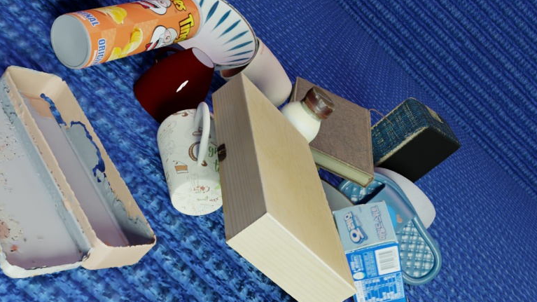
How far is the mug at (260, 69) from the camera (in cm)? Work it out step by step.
Edges: (220, 71), (292, 88)
Actual size ≈ 12.1 cm
Size in the image = √((292 − 220)² + (88 − 71)²) = 74 px
Focal length ≈ 640 px
Depth = focal length × actual size / size in the image = 640 × 12.1 / 74 = 104.6 cm
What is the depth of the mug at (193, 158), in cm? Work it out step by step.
Edges: (181, 110), (197, 215)
Actual size ≈ 11.5 cm
Size in the image = √((197 − 181)² + (215 − 110)²) = 106 px
Depth = focal length × actual size / size in the image = 640 × 11.5 / 106 = 69.4 cm
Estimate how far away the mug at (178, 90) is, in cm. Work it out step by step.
Edges: (144, 109), (210, 59)
Actual size ≈ 10.7 cm
Size in the image = √((210 − 144)² + (109 − 59)²) = 83 px
Depth = focal length × actual size / size in the image = 640 × 10.7 / 83 = 82.5 cm
